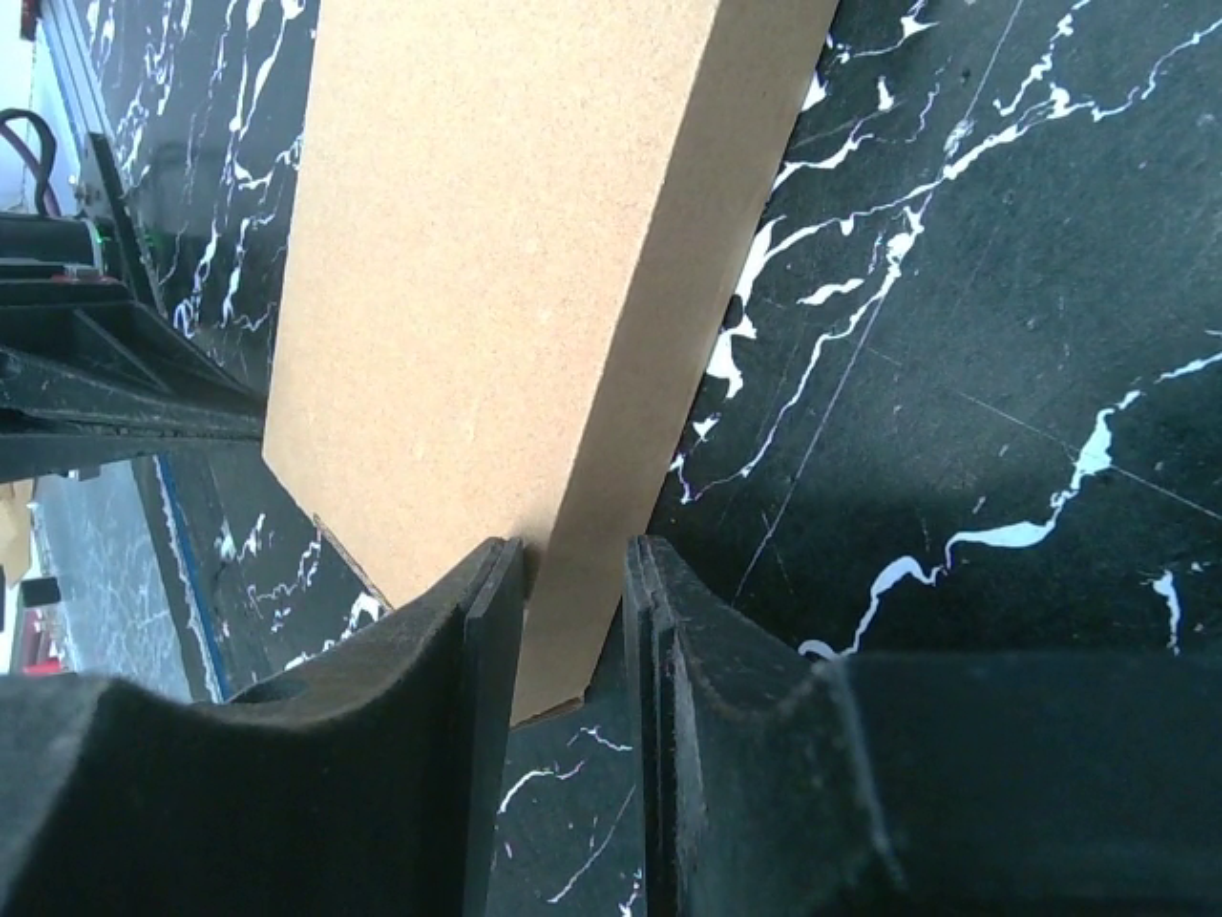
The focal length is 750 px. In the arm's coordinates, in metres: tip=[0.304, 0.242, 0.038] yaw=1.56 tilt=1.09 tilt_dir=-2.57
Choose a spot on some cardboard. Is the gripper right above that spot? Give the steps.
Cardboard: at (537, 176)
Spot straight below the gripper: (571, 550)
Gap right in the image ≈ 0.002 m
Gap up in the image ≈ 0.070 m
Image right, in the arm's axes = (cos(yaw), sin(yaw)) = (cos(1.56), sin(1.56)) = (0.011, 1.000)
Image up, in the arm's axes = (-sin(yaw), cos(yaw)) = (-1.000, 0.011)
Move = gap right × image right + gap up × image up = 0.002 × (0.011, 1.000) + 0.070 × (-1.000, 0.011) = (-0.070, 0.003) m
Goal = tip + move = (0.304, 0.242) + (-0.070, 0.003) = (0.234, 0.245) m
Length of the move = √((-0.070)² + 0.003²) = 0.070 m
Lined up (within 0.02 m)? 0.070 ≥ 0.02, so no
